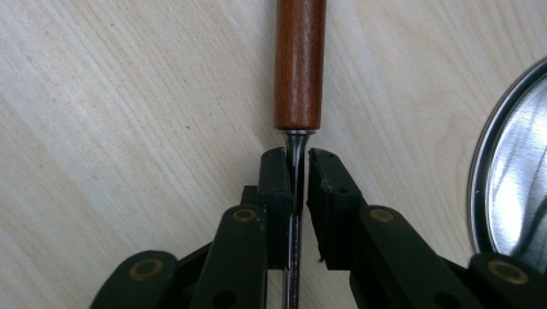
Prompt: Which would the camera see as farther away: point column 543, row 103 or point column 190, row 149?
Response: Point column 543, row 103.

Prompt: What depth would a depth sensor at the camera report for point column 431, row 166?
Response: Roughly 13.2 cm.

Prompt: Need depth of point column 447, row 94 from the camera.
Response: Roughly 12.9 cm.

